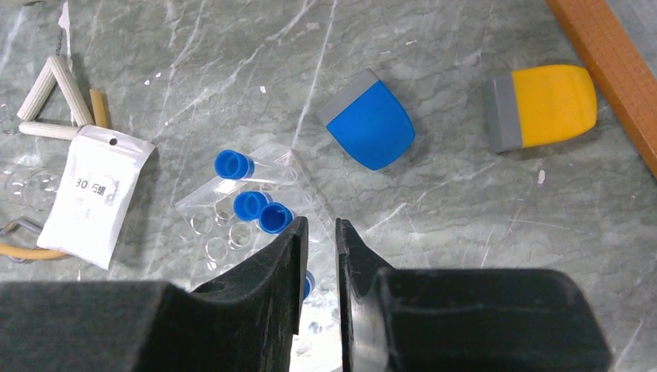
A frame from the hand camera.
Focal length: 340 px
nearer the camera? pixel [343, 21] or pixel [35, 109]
pixel [343, 21]
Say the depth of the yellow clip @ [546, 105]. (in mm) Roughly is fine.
182 mm
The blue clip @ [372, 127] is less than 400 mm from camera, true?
yep
